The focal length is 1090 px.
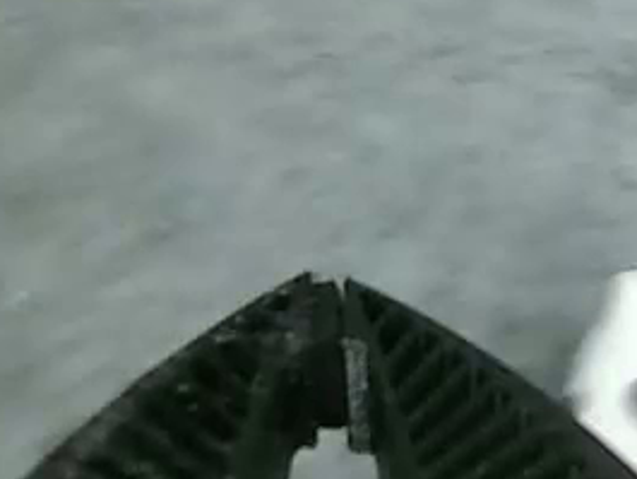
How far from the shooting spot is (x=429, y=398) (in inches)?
4.51

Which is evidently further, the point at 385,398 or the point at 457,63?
the point at 457,63

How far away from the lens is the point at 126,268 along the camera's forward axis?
204 mm

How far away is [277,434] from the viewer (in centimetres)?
11.4

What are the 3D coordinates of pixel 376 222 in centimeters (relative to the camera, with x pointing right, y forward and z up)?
(1.1, 21.2, 0.3)

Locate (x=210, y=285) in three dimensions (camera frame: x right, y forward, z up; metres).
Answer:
(-0.020, 0.206, -0.008)

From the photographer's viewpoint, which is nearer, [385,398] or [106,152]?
[385,398]

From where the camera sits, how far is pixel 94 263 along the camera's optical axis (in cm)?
20.3

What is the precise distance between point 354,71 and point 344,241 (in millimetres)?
35

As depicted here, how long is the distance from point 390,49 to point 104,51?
56 mm

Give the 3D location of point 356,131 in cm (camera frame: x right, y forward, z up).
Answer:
(0.8, 21.5, 2.1)

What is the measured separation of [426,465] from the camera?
0.104m

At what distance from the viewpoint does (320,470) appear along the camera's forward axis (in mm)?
203

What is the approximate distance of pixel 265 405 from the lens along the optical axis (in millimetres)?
112

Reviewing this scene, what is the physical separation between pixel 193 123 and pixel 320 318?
91 millimetres

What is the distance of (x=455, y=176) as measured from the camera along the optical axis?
0.217 m

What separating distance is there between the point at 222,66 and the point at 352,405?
0.343 feet

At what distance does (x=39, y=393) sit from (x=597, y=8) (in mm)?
136

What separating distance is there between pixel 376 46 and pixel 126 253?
2.52 inches

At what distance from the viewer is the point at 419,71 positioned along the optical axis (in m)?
0.220
